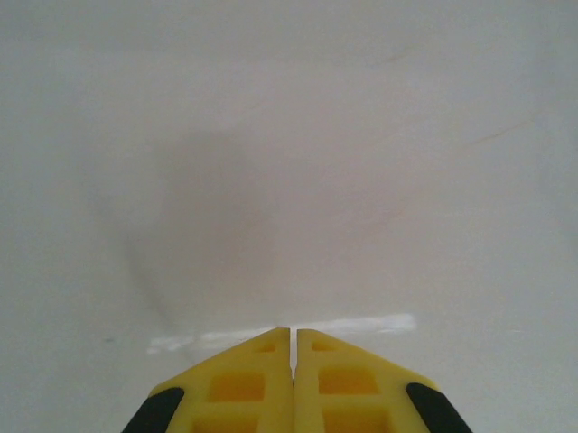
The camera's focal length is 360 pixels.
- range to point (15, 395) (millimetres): 114
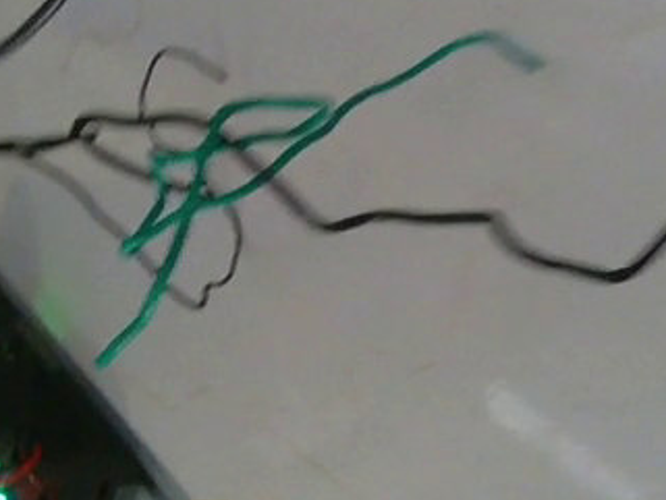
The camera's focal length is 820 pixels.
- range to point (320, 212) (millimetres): 285
